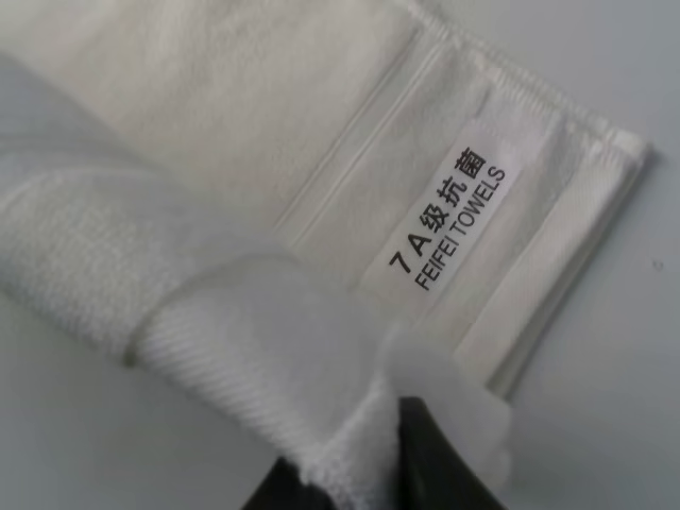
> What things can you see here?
I can see white towel fabric, a small printed label, a pale surface and the dark tips of a gripper.
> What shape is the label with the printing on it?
The label is a narrow rectangle.
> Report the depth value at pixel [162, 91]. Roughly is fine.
Roughly 28 cm.
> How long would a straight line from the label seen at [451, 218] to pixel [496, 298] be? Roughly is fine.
My estimate is 4 cm.
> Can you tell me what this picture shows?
It shows a close-up of a white towel on a pale surface, with a label reading "7A级抗菌 FEIFEI TOWELS" and part of the fabric bunched up near a dark gripper.
